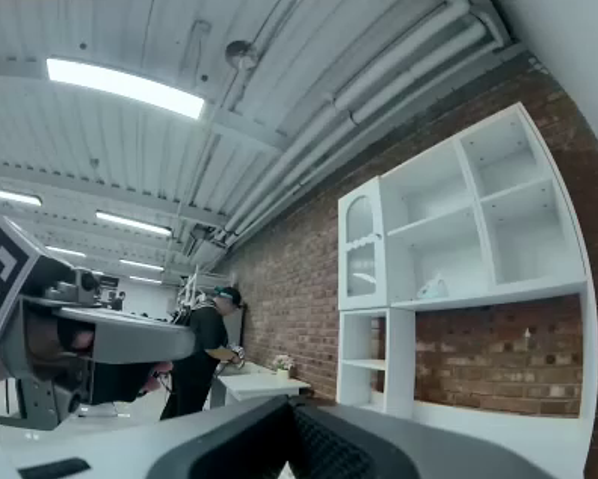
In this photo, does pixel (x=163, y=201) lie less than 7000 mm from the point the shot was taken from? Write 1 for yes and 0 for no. 1
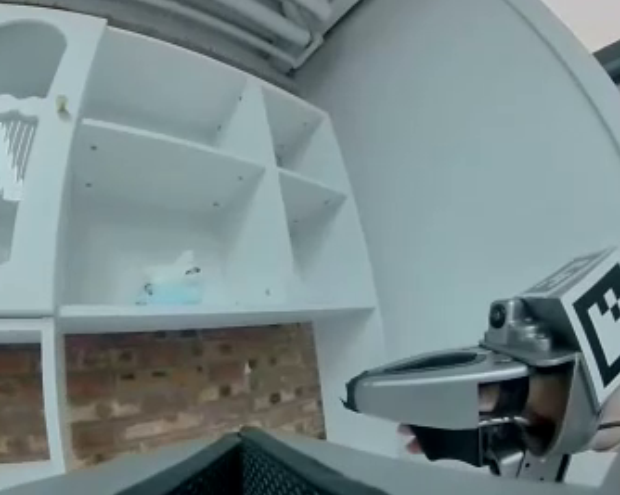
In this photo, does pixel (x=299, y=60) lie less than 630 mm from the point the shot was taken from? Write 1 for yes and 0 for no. 0
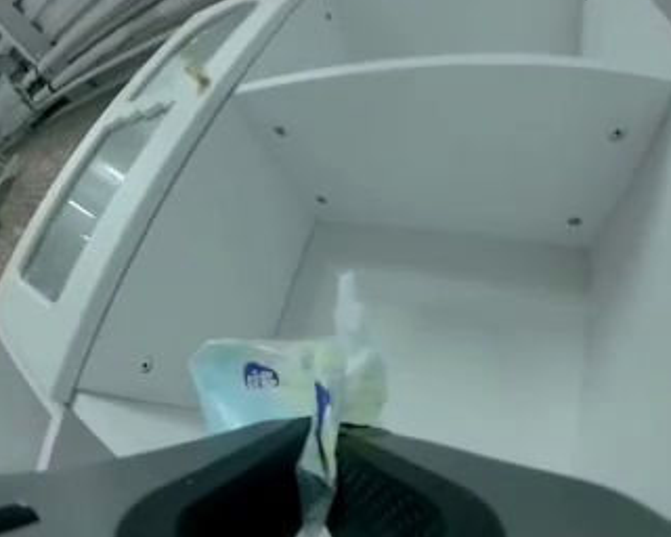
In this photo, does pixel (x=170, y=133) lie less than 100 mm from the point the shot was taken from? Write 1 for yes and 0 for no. 0
